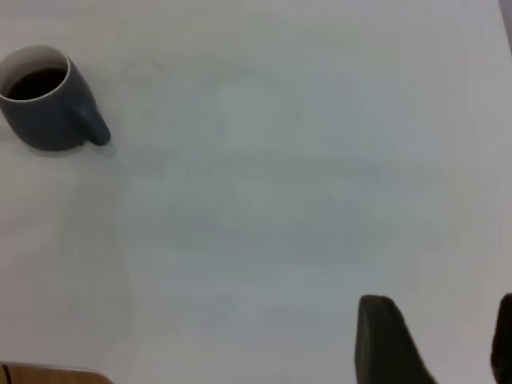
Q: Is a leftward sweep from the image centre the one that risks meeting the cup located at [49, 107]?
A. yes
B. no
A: A. yes
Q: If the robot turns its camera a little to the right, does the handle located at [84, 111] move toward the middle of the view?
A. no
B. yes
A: A. no
